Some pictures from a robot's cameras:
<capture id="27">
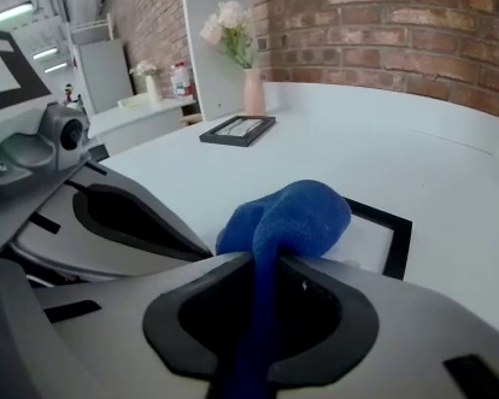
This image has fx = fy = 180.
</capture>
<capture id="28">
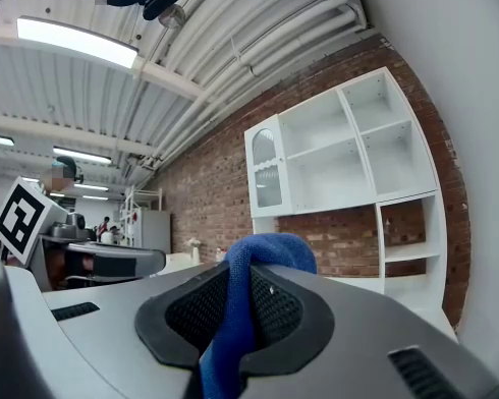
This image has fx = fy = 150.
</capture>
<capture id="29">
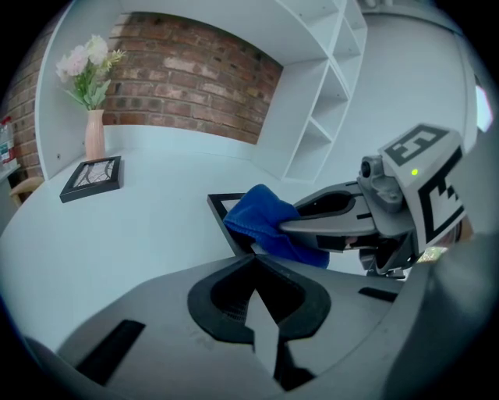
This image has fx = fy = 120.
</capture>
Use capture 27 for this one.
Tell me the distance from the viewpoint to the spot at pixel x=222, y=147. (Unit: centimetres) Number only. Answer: 32.4
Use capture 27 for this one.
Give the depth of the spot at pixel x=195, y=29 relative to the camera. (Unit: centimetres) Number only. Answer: 31.9
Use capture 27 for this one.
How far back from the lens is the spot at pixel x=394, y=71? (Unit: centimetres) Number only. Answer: 29.7
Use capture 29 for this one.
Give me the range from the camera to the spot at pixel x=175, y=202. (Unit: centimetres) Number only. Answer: 16.1
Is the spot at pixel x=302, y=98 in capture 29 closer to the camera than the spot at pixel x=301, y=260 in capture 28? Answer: no
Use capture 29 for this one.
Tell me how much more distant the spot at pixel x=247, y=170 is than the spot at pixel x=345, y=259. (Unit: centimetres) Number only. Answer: 22.9
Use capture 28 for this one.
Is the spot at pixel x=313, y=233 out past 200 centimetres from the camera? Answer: no
